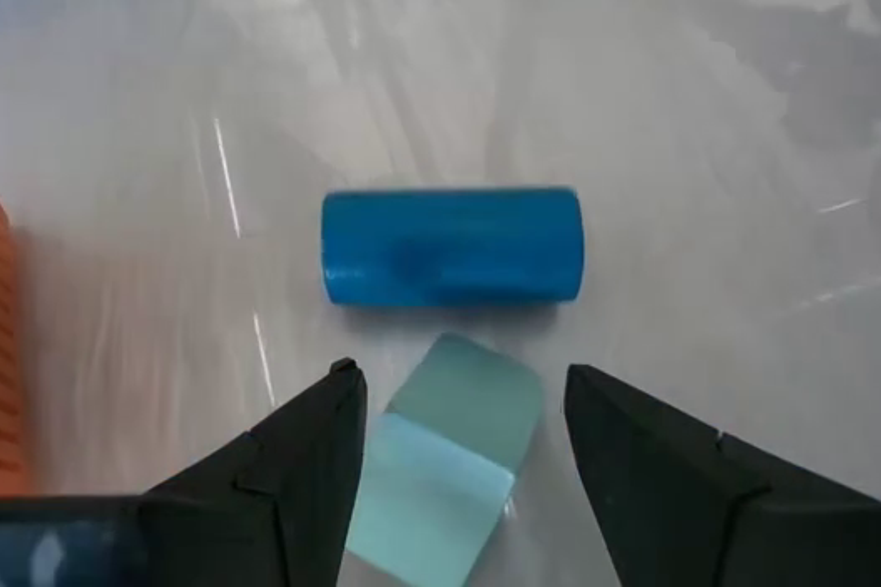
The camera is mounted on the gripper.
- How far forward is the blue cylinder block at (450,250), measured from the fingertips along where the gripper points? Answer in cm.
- 3.1 cm
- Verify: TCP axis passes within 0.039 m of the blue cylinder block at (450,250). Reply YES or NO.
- YES
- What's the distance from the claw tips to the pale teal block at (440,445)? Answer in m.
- 0.015 m
